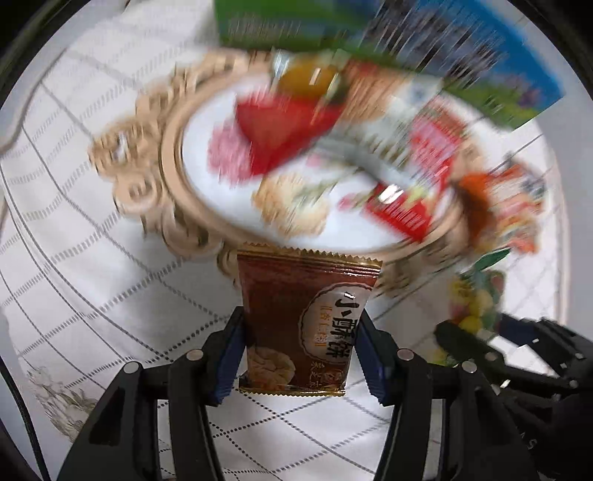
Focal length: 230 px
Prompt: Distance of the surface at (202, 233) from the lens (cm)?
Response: Roughly 14.6 cm.

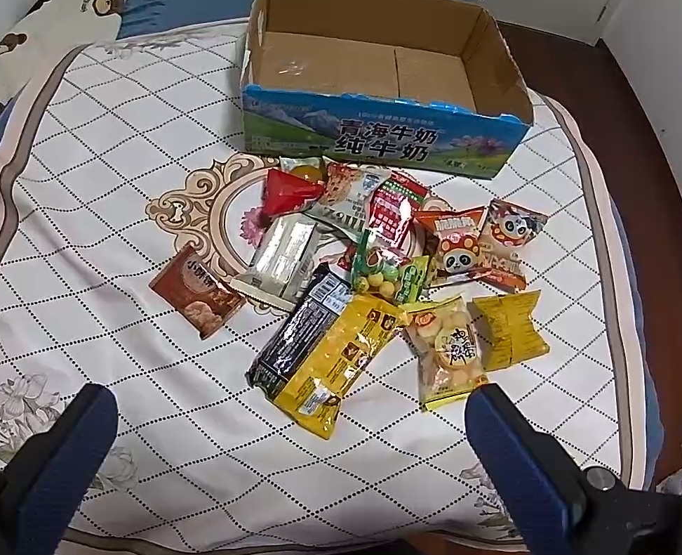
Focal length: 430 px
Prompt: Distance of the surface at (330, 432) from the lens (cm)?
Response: Roughly 38.8 cm.

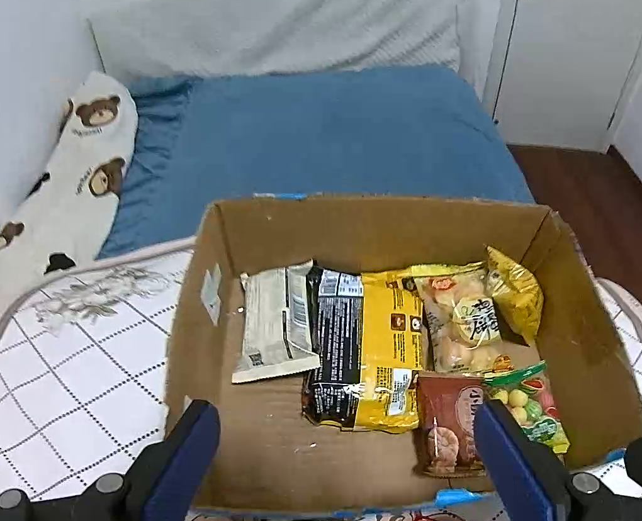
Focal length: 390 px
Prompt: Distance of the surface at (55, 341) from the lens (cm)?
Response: Roughly 33.4 cm.

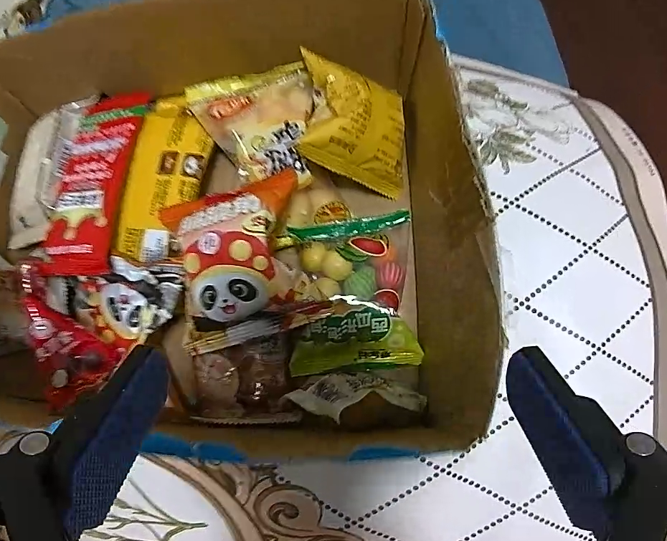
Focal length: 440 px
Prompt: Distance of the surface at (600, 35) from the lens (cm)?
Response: Roughly 110.5 cm.

